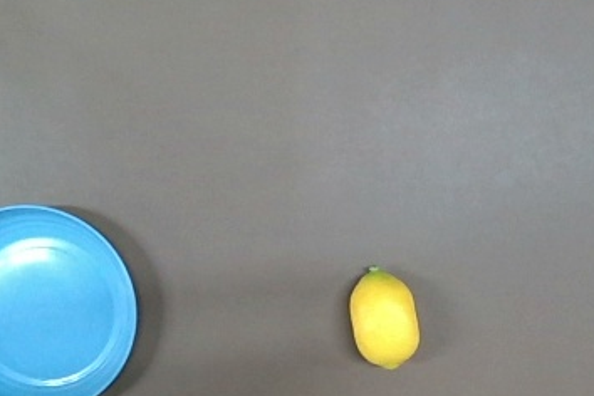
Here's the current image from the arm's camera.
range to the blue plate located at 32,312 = 24.2 in
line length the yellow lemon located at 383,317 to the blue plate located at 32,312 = 13.3 in
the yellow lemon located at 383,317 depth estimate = 22.2 in
